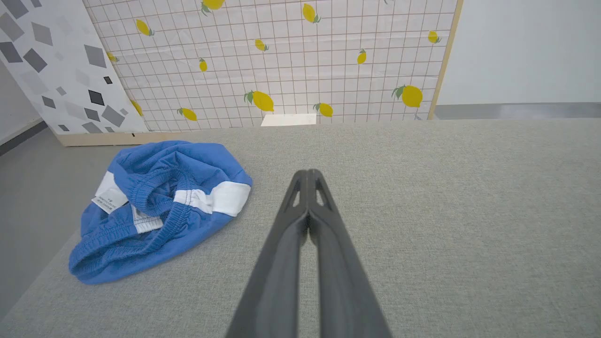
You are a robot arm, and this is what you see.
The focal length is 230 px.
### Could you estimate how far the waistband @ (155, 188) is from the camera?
25.0 centimetres

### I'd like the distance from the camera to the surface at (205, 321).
18.8 centimetres

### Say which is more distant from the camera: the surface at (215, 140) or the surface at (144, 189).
the surface at (215, 140)

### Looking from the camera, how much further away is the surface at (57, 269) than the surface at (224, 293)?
4.5 centimetres

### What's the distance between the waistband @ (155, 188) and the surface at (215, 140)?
19.2 centimetres

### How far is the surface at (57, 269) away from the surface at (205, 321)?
21.2 centimetres

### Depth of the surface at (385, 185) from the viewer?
28.6 centimetres

